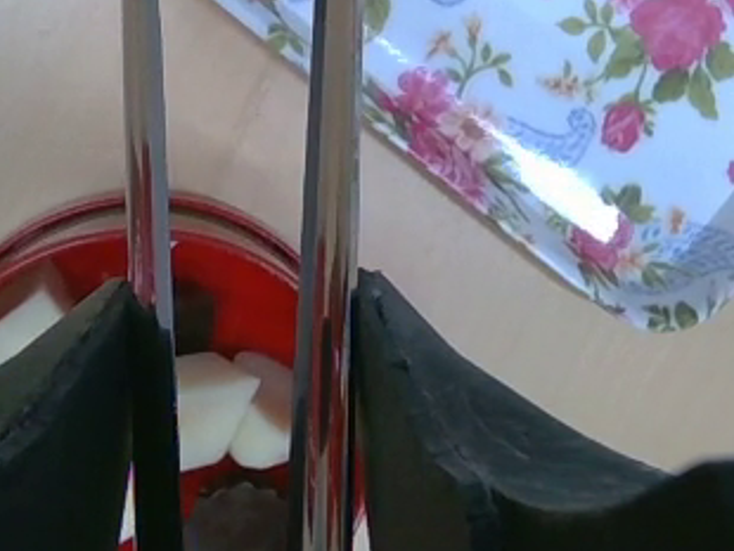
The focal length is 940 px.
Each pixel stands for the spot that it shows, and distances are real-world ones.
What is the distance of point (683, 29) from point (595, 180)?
4.6cm

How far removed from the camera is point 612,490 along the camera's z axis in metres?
0.068

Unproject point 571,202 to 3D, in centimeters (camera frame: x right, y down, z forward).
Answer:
(5.5, -2.0, 25.9)

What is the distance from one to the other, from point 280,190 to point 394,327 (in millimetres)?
130

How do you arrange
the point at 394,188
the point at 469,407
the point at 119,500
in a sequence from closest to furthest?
1. the point at 469,407
2. the point at 119,500
3. the point at 394,188

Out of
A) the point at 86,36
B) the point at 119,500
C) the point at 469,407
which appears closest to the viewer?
the point at 469,407

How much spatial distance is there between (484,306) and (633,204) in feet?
0.162

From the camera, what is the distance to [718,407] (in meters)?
0.286

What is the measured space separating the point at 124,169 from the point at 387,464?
0.506 ft

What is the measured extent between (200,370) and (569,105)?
0.118 m

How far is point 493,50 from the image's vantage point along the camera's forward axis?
0.242 metres

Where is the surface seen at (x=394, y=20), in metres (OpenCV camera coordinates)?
(0.007, -0.065, 0.235)

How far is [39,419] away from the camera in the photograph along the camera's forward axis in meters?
0.088

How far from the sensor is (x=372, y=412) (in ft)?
0.374

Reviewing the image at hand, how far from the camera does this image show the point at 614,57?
0.250 meters

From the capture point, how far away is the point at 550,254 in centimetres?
24.8

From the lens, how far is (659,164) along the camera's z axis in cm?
26.1

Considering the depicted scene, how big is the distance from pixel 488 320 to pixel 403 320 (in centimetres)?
14.4

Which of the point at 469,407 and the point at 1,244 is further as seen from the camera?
the point at 1,244

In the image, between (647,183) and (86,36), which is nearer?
(86,36)

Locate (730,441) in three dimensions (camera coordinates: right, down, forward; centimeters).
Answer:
(10.5, 4.8, 29.0)

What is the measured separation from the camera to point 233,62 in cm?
23.1
